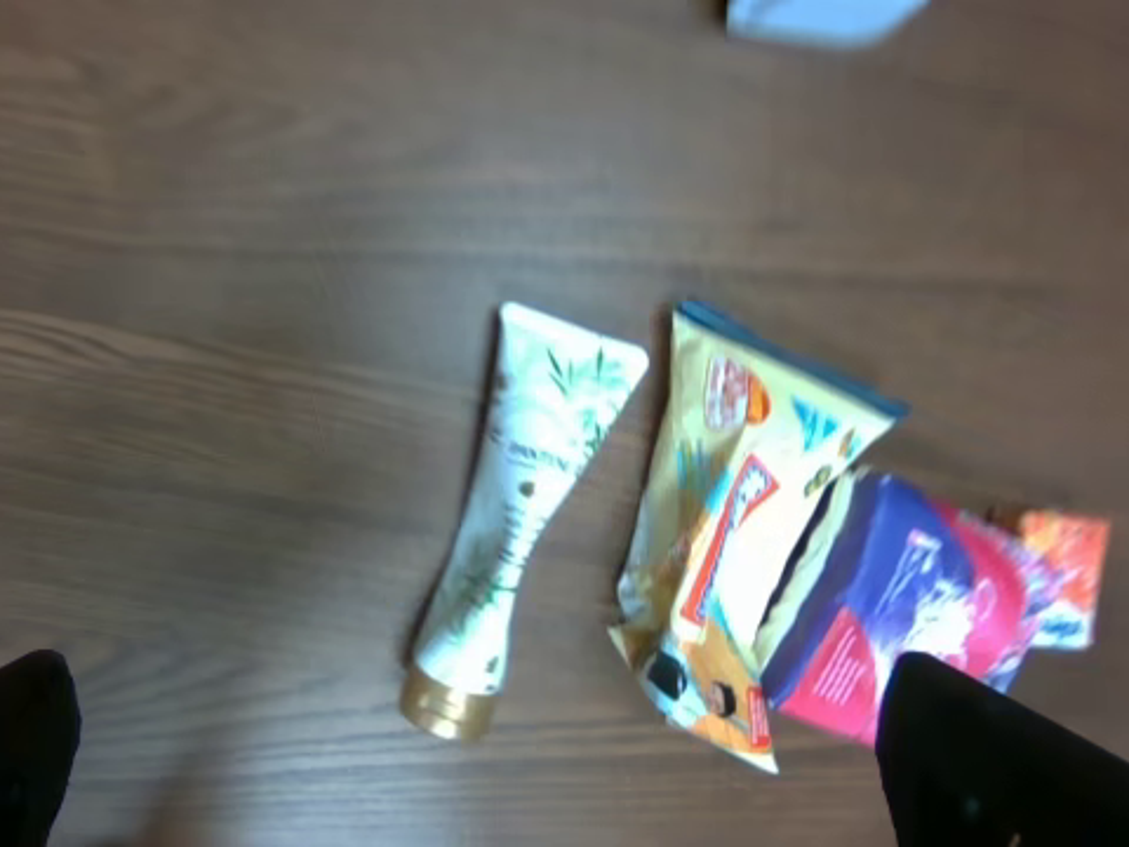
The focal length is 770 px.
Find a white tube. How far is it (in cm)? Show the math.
Location: (568, 375)
Edges: (435, 734), (577, 327)
Apparent span = sqrt((577 - 435)**2 + (734 - 327)**2) = 431 px
True span ~ 21.3 cm
Depth = focal length * true span / apparent span = 770 * 21.3 / 431 = 38.1 cm
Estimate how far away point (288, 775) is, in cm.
41.3
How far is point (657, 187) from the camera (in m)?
0.402
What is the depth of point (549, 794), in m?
0.434
